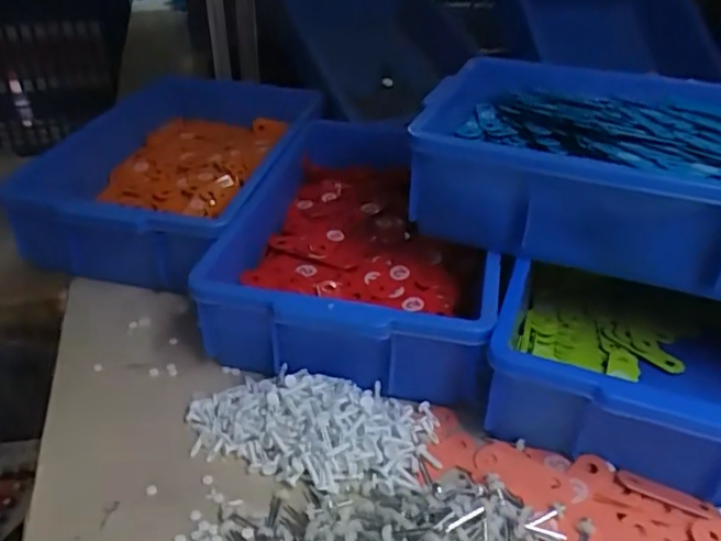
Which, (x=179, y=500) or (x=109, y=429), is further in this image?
(x=109, y=429)

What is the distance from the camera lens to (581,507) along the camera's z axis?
42.9 centimetres

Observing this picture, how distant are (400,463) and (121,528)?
0.644ft

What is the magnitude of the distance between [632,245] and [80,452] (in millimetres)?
448

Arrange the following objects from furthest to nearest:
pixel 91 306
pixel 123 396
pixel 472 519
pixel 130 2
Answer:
pixel 130 2 > pixel 91 306 > pixel 123 396 > pixel 472 519

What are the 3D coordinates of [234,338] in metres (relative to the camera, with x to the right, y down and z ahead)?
(-0.103, 0.055, 0.512)

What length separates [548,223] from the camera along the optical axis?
497mm

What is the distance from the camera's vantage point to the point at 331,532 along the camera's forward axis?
1.351 feet

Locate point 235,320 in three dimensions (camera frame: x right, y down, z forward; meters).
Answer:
(-0.098, 0.039, 0.490)

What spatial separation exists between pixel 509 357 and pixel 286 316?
0.164m

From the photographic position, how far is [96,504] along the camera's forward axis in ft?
1.421

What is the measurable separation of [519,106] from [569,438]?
1.072 feet

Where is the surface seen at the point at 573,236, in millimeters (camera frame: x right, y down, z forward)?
(168, -26, 499)

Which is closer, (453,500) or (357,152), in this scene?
(453,500)

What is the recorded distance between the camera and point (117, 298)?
0.615m

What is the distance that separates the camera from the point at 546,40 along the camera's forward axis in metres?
1.027

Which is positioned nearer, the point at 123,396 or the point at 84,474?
the point at 84,474

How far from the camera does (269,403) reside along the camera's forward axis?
490mm

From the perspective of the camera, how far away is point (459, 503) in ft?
1.359

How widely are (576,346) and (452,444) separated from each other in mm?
161

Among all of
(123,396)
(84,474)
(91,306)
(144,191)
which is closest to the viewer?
(84,474)

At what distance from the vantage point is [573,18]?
0.991 meters

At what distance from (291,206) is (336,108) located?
159 mm
